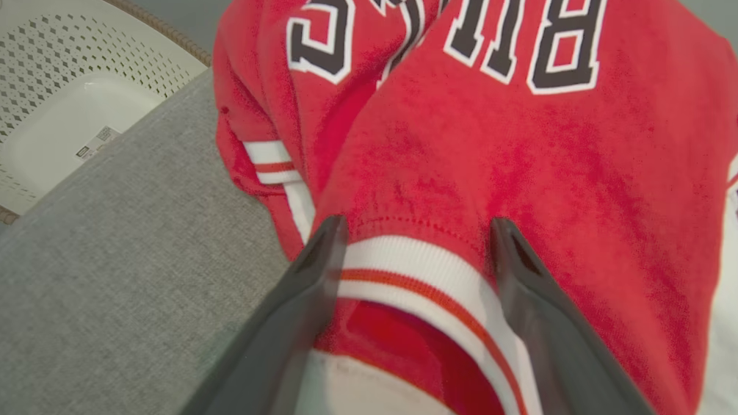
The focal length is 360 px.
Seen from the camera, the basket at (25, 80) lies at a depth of 45.8 cm.
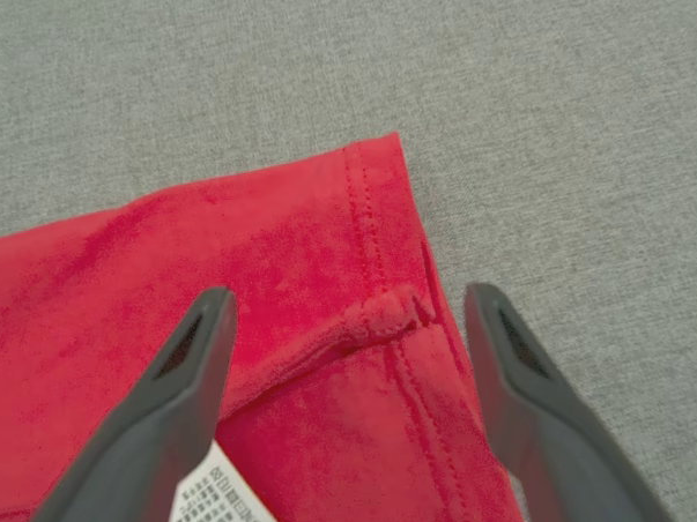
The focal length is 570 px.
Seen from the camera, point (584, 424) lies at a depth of 7.6 cm.
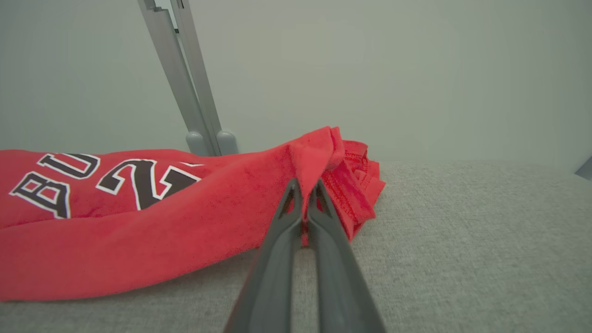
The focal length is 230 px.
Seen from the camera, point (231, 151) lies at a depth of 52.5 cm.
